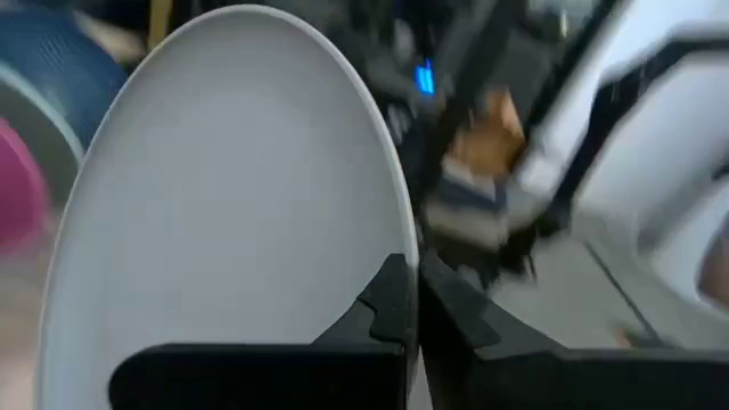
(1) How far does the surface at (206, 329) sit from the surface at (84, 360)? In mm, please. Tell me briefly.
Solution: From the surface at (84, 360) to the surface at (206, 329) it is 83mm.
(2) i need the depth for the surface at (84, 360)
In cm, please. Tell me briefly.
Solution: The camera sees the surface at (84, 360) at a depth of 17.9cm.
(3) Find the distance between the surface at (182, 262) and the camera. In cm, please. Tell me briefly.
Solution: From the viewpoint of this photo, the surface at (182, 262) is 16.2cm away.
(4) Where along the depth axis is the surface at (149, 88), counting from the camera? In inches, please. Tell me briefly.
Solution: The surface at (149, 88) has a depth from the camera of 6.8in.
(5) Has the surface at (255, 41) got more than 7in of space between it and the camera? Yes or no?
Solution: no
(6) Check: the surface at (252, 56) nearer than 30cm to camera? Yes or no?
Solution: yes
